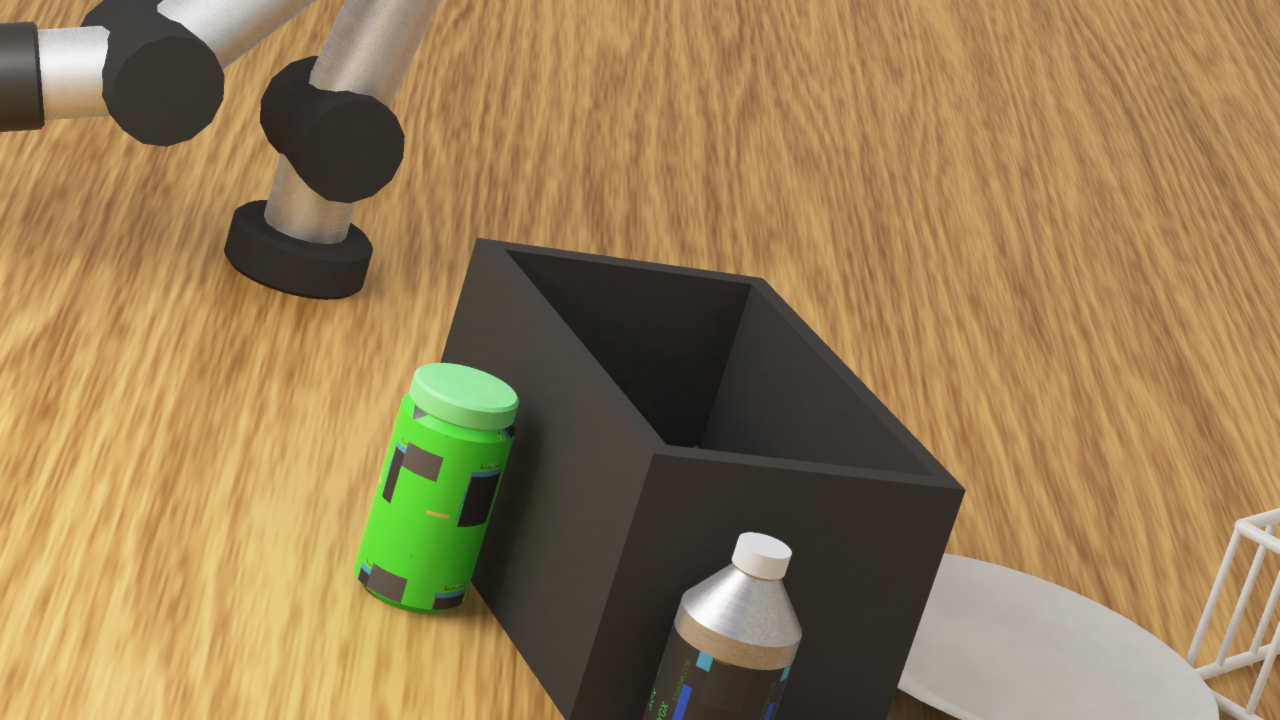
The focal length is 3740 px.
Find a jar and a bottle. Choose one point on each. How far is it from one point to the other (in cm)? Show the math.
Jar: at (437, 488), depth ≈ 214.1 cm
Bottle: at (730, 641), depth ≈ 201.9 cm
Offset in the image plane ≈ 18.2 cm
Depth offset = 214.1 − 201.9 = 12.2 cm
Total distance = √(offset in the image plane² + depth offset²) = √(18.2² + 12.2²) = 21.9 cm
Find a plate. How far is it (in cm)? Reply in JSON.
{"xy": [1041, 654], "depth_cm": 237.9}
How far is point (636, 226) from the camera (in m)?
2.96
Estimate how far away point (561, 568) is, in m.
2.13
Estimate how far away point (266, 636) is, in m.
2.09
